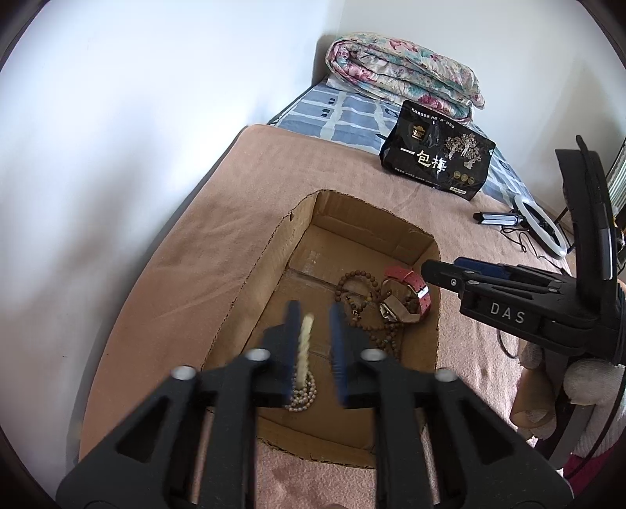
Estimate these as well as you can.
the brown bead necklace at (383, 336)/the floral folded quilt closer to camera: brown bead necklace
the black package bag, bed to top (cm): 13.5
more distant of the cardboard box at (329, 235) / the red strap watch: cardboard box
